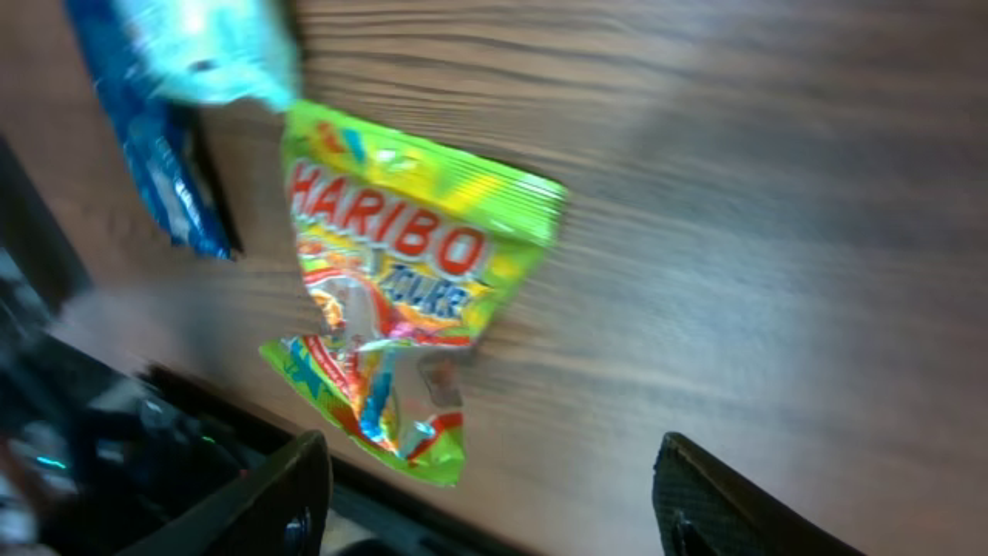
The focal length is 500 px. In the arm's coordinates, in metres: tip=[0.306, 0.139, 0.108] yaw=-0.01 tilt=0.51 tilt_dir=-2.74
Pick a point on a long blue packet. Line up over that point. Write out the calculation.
Long blue packet: at (148, 121)
Where the gripper would land: (641, 202)
Offset right in the picture ≈ -0.248 m
Offset up in the picture ≈ -0.001 m
Picture right, in the arm's axes = (cos(yaw), sin(yaw)) = (cos(-0.01), sin(-0.01)) = (1.000, -0.010)
Picture up, in the arm's axes = (-sin(yaw), cos(yaw)) = (0.010, 1.000)
Move = offset right · picture right + offset up · picture up = -0.248 · (1.000, -0.010) + (-0.001) · (0.010, 1.000) = (-0.248, 0.001) m
Goal = tip + move = (0.306, 0.139) + (-0.248, 0.001) = (0.058, 0.140) m
Length of the move = √((-0.248)² + 0.001²) = 0.248 m
Lined up already (within 0.02 m)? 0.248 ≥ 0.02, so no
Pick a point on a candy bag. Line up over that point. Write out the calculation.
Candy bag: at (423, 221)
Where the gripper would land: (641, 202)
Offset right in the picture ≈ -0.086 m
Offset up in the picture ≈ -0.023 m
Picture right, in the arm's axes = (cos(yaw), sin(yaw)) = (cos(-0.01), sin(-0.01)) = (1.000, -0.010)
Picture up, in the arm's axes = (-sin(yaw), cos(yaw)) = (0.010, 1.000)
Move = offset right · picture right + offset up · picture up = -0.086 · (1.000, -0.010) + (-0.023) · (0.010, 1.000) = (-0.086, -0.022) m
Goal = tip + move = (0.306, 0.139) + (-0.086, -0.022) = (0.220, 0.117) m
Length of the move = √((-0.086)² + (-0.022)²) = 0.089 m
Lined up already (within 0.02 m)? 0.089 ≥ 0.02, so no
